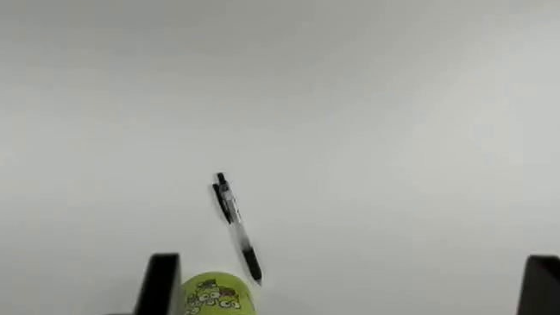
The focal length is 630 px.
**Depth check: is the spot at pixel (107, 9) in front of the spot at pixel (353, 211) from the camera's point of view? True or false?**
true

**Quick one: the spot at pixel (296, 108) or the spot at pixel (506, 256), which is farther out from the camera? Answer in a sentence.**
It's the spot at pixel (506, 256).

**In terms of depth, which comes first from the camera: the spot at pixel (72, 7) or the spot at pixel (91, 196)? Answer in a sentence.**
The closer one is the spot at pixel (72, 7).

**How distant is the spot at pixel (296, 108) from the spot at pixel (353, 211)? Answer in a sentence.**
That's roughly 13.1cm.

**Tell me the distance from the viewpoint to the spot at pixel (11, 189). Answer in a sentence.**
The spot at pixel (11, 189) sits about 57.1cm away.

